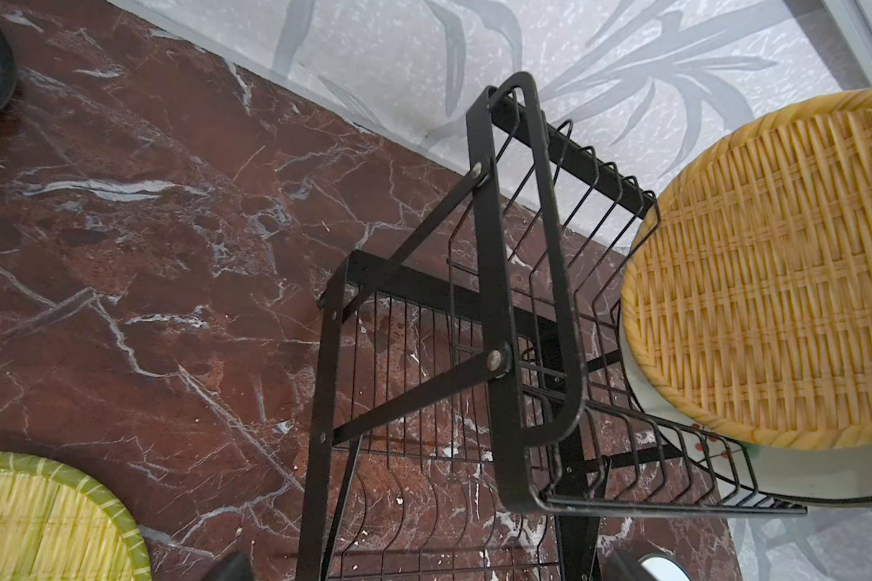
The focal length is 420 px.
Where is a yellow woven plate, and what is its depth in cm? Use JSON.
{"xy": [854, 207], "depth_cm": 21.9}
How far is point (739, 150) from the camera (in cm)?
26.1
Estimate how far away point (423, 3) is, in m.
0.443
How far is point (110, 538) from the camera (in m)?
0.256
